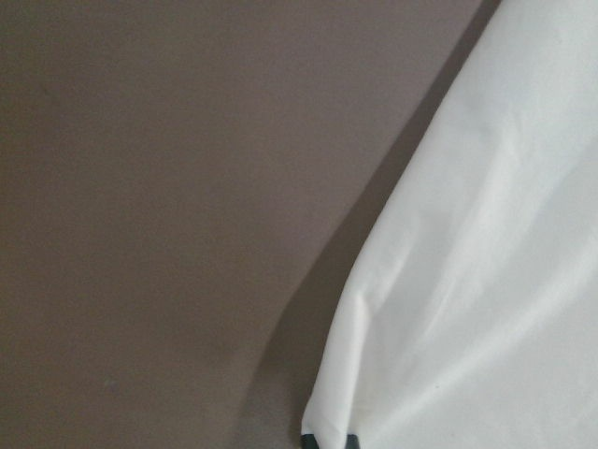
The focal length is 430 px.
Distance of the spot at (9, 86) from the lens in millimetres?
162 mm
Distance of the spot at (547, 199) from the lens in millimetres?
184 mm
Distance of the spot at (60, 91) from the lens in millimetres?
164 mm
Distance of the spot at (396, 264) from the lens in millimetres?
175 mm
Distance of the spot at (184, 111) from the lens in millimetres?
170 mm
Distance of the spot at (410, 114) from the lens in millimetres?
181 mm
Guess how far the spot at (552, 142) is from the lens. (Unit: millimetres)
186 mm
